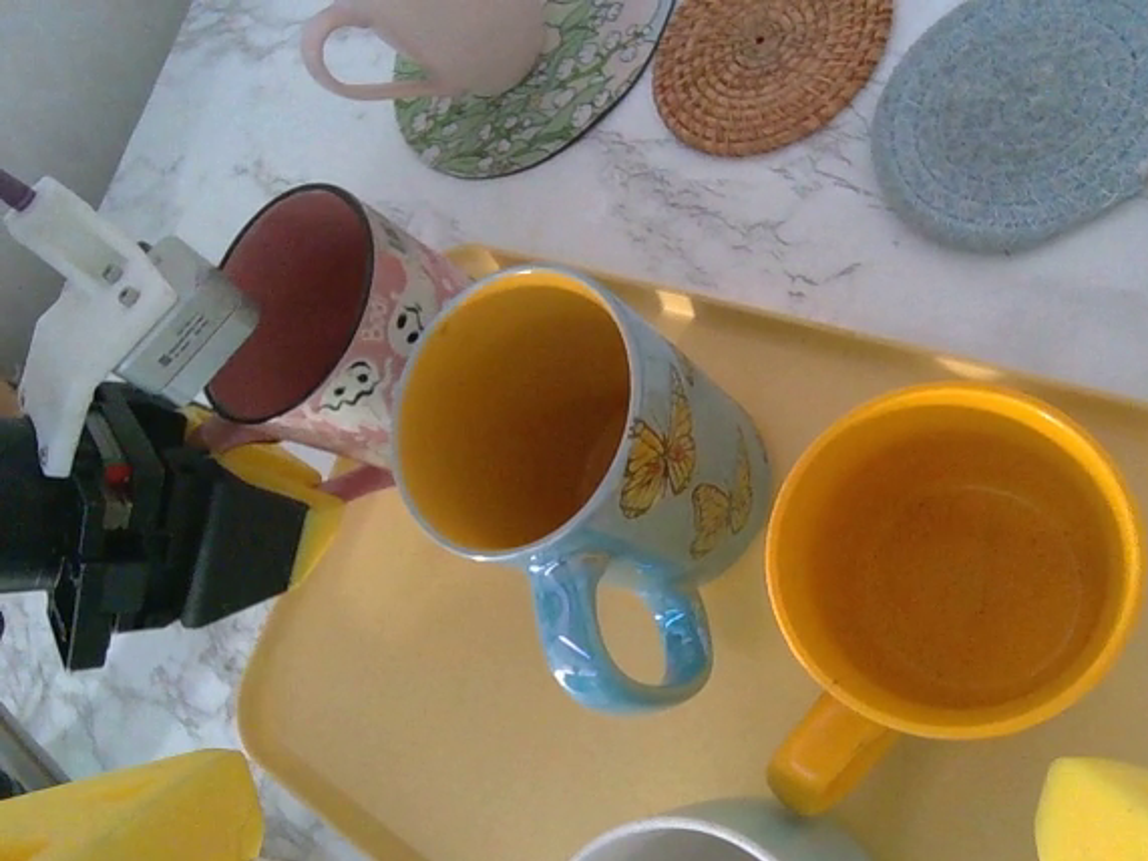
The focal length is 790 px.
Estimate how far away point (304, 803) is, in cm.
35.6
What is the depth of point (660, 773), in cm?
29.5
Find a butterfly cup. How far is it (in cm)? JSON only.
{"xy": [543, 423], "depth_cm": 29.6}
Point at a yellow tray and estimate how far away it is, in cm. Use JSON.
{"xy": [503, 763], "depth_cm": 32.6}
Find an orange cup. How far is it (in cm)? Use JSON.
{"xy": [958, 564], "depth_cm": 25.9}
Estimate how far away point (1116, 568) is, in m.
0.17
